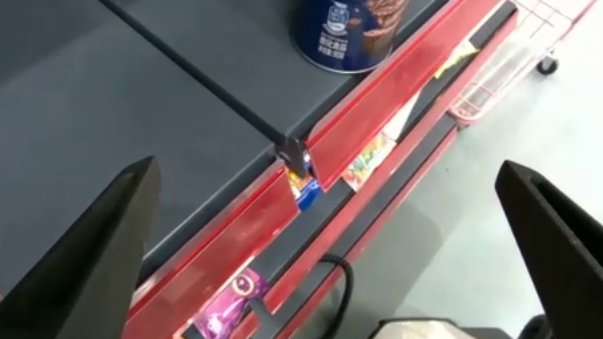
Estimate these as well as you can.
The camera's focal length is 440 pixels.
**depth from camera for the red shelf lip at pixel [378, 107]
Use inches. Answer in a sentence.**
The depth of the red shelf lip at pixel [378, 107] is 11.7 inches.

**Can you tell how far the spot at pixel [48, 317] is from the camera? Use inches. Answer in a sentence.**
From the viewpoint of this photo, the spot at pixel [48, 317] is 2.9 inches away.

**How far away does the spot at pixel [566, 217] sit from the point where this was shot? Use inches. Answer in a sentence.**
The spot at pixel [566, 217] has a depth from the camera of 4.2 inches.

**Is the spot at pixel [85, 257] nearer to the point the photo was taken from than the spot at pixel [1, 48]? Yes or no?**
yes

